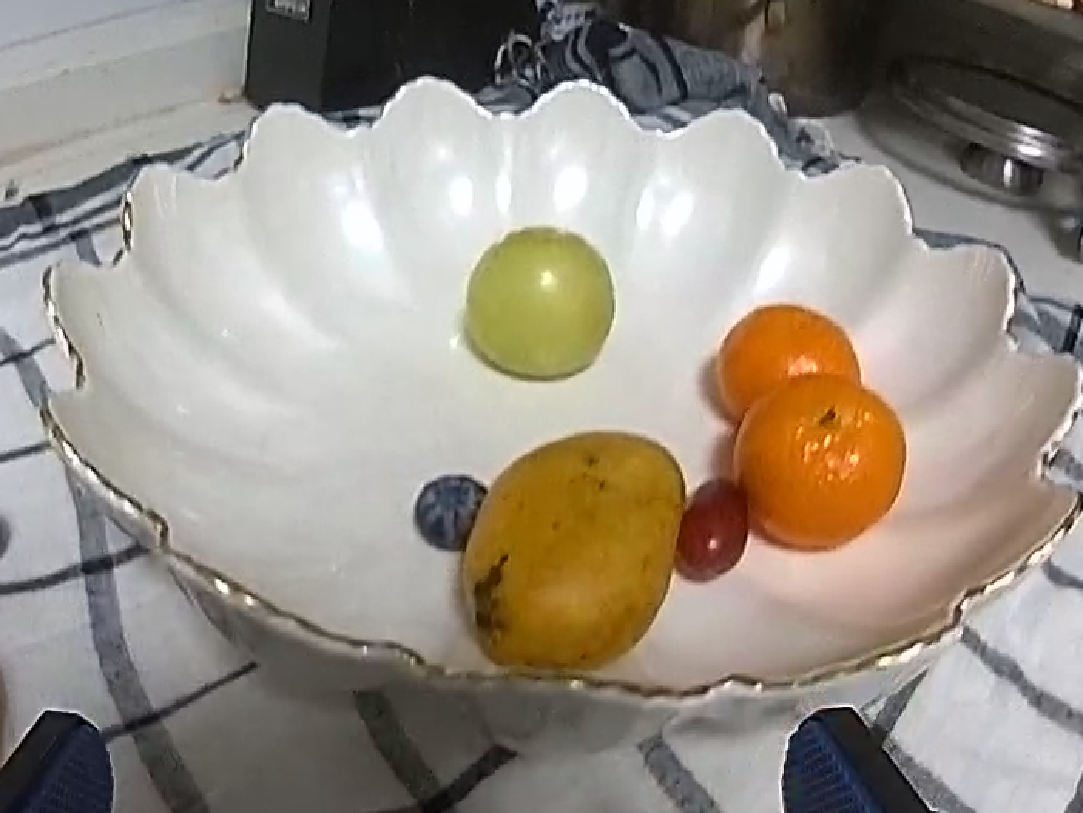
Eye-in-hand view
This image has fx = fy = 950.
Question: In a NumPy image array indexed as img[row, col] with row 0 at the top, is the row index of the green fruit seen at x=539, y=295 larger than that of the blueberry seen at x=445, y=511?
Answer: no

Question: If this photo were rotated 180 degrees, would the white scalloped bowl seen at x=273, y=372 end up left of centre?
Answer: no

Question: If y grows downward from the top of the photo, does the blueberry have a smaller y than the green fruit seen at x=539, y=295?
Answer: no

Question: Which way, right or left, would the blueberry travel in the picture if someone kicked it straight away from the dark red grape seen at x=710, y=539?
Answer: left

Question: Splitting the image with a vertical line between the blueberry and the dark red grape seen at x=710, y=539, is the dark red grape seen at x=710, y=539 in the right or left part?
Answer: right

